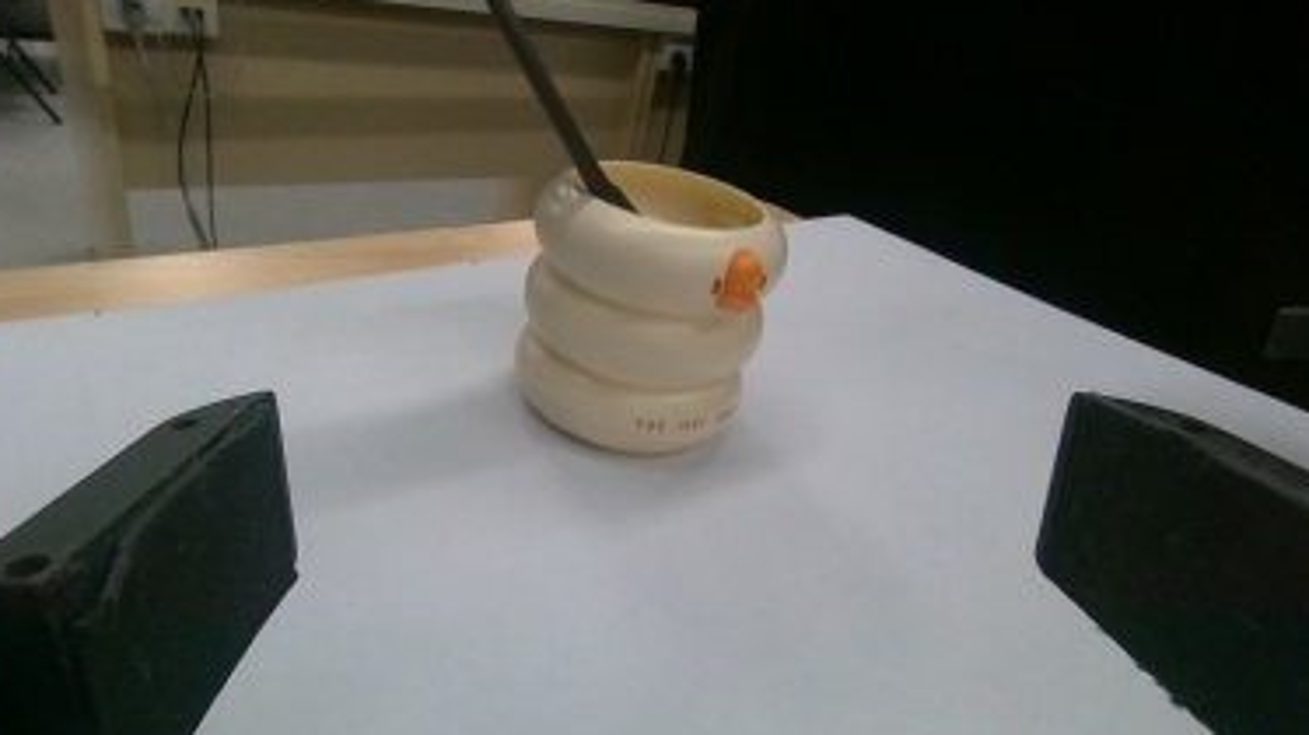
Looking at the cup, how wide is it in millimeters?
95 millimetres

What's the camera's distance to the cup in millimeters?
274 millimetres

